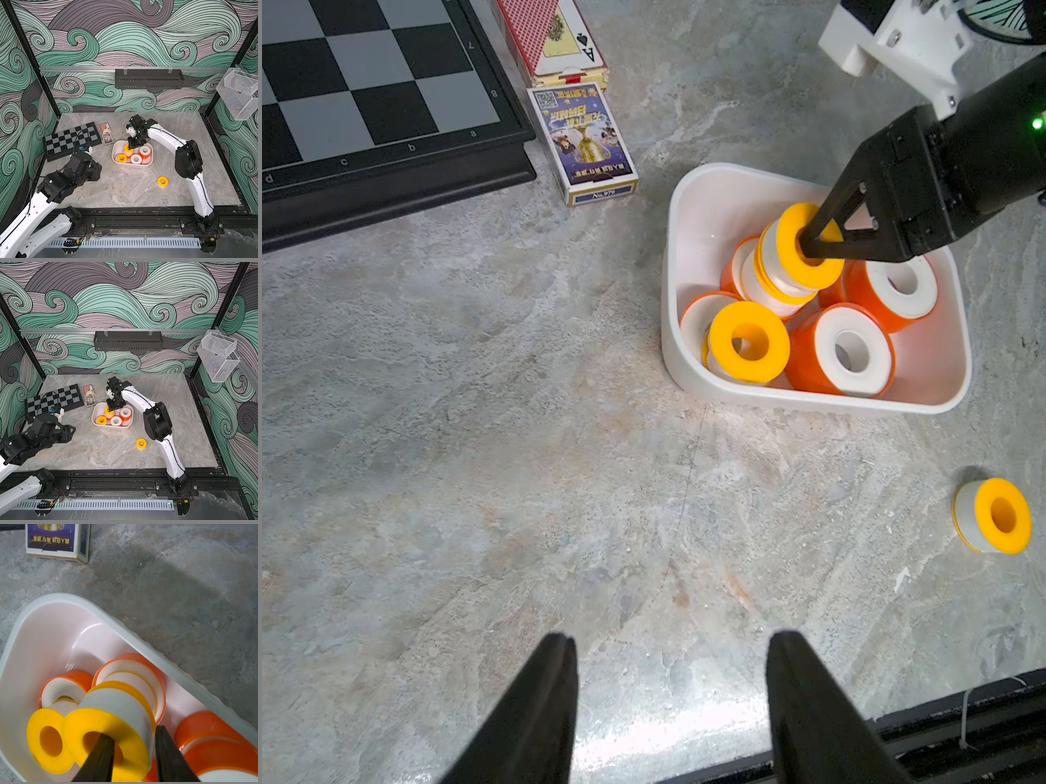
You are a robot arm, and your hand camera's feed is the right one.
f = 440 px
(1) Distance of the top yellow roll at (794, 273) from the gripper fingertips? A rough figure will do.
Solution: Straight-line range from the fingertips to the top yellow roll at (794, 273): 28 centimetres.
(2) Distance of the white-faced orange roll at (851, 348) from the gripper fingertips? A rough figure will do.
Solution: Straight-line range from the fingertips to the white-faced orange roll at (851, 348): 30 centimetres.
